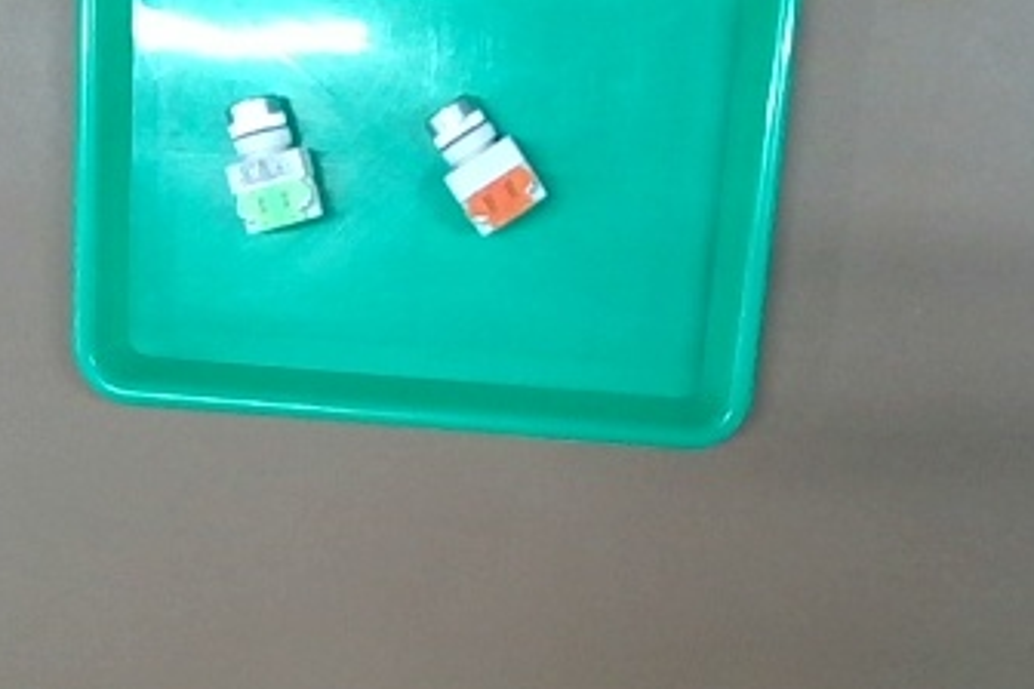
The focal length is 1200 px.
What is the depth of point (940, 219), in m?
0.59
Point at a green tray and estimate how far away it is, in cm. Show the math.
Location: (620, 41)
Edges: (79, 138), (776, 185)
Size in pixels = √((776 − 79)² + (185 − 138)²) = 699 px
Physical size ≈ 33.7 cm
Depth = focal length × physical size / size in pixels = 1200 × 33.7 / 699 = 57.9 cm
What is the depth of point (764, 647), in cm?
64.0
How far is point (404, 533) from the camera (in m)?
0.63
